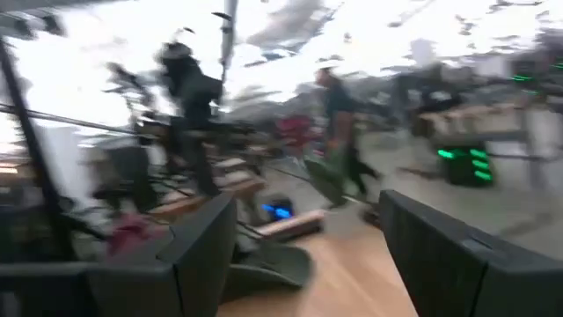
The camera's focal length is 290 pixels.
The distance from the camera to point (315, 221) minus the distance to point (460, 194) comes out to -194 cm.
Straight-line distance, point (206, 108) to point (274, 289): 34 cm.
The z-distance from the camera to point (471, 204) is 246 cm.
